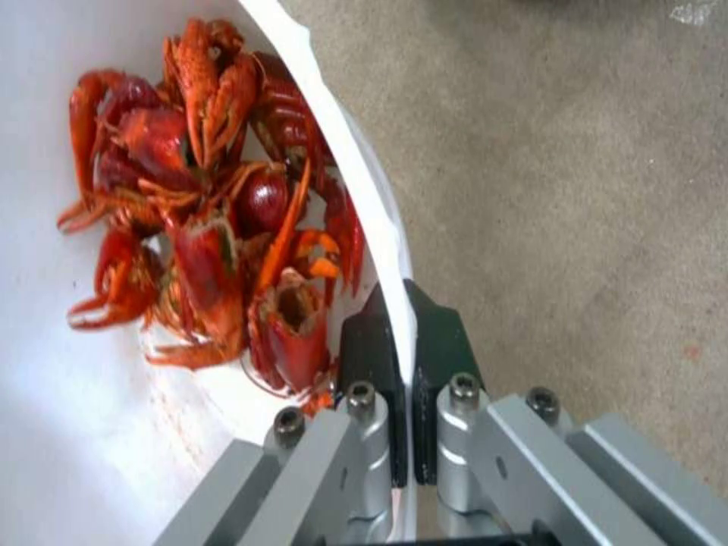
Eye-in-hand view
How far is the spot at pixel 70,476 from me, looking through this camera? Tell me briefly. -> Estimated at 0.194 m.
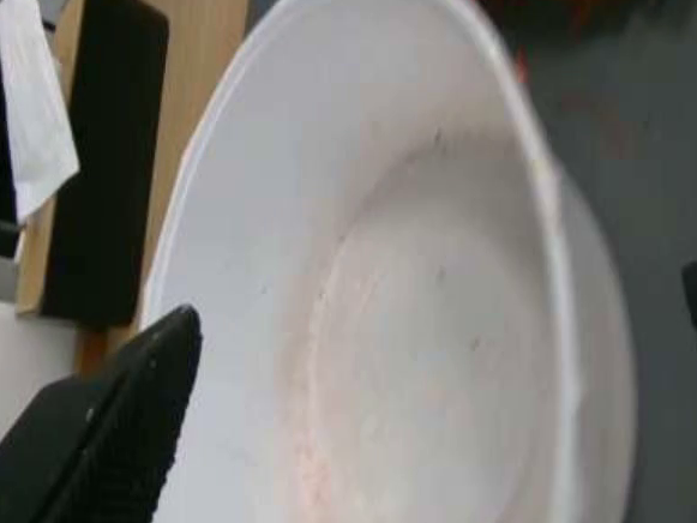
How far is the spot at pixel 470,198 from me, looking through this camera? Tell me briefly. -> Estimated at 0.271 m.
